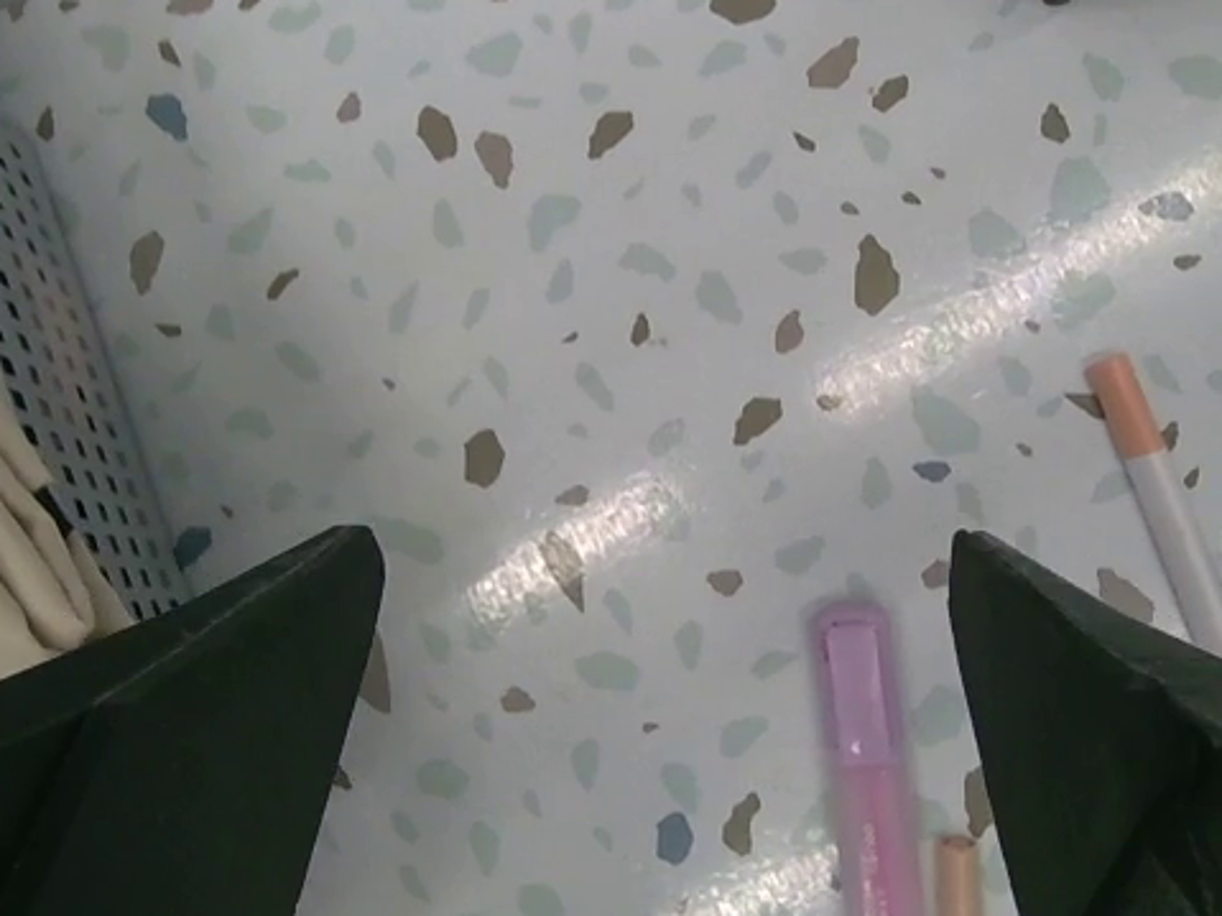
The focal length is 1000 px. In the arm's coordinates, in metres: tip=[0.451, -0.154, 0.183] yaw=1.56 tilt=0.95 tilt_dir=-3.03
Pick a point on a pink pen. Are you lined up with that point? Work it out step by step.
Pink pen: at (883, 889)
Where the gripper would land if lowered straight down: (772, 511)
Error right in the picture ≈ 0.034 m
Error up in the picture ≈ -0.114 m
Picture right, in the arm's axes = (cos(yaw), sin(yaw)) = (cos(1.56), sin(1.56)) = (0.011, 1.000)
Picture up, in the arm's axes = (-sin(yaw), cos(yaw)) = (-1.000, 0.011)
Move = error right * picture right + error up * picture up = 0.034 * (0.011, 1.000) + (-0.114) * (-1.000, 0.011) = (0.114, 0.033) m
New position = tip + move = (0.451, -0.154) + (0.114, 0.033) = (0.565, -0.121) m
Length of the move = sqrt(0.114^2 + 0.033^2) = 0.119 m
Lined up (within 0.02 m)? 0.119 >= 0.02, so no
